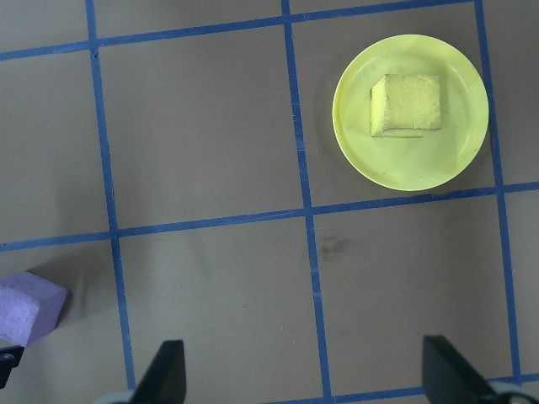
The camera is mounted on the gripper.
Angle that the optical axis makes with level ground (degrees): 88
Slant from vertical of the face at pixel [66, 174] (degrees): 90
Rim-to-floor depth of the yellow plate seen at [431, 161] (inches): 0.6
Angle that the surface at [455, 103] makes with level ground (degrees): 4
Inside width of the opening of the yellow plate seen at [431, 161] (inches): 6.8
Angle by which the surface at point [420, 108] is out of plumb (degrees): 89
